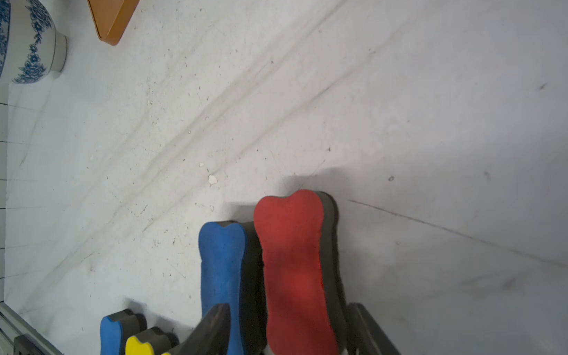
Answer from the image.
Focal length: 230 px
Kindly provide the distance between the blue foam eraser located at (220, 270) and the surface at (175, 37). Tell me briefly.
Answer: About 6.9 inches apart.
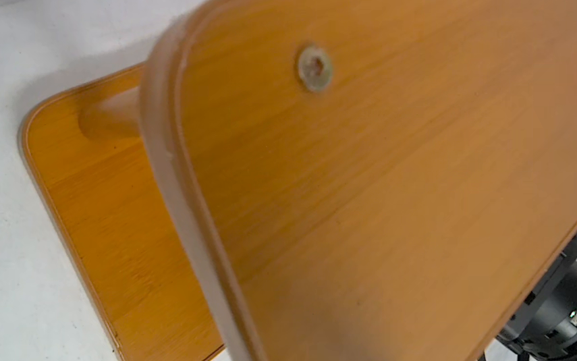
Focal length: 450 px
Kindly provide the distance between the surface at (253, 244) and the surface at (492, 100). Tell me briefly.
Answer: About 3.1 inches apart.
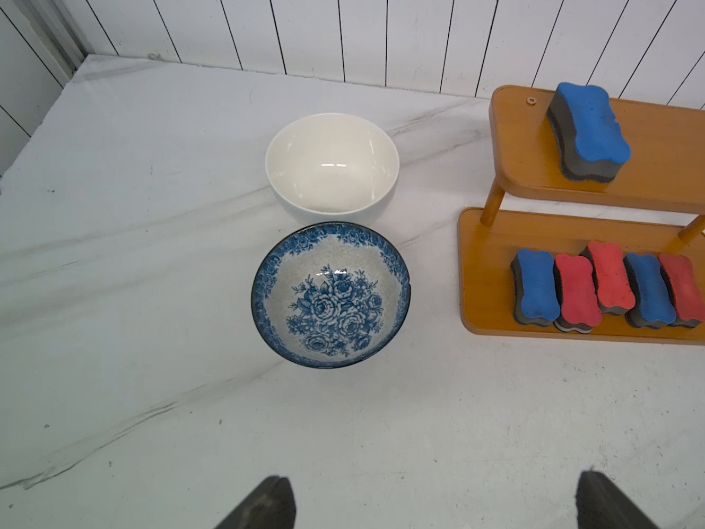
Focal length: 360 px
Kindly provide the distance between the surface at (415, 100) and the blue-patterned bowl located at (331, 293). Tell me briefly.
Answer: About 11.3 inches apart.
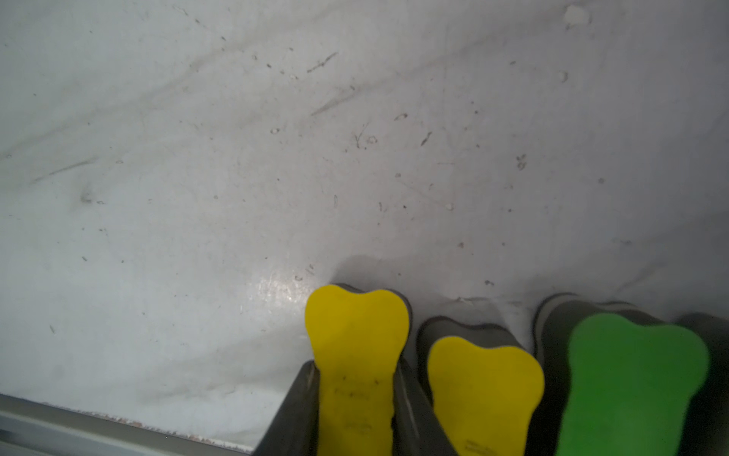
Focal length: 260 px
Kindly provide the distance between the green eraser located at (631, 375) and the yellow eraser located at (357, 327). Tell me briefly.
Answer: About 3.4 inches apart.
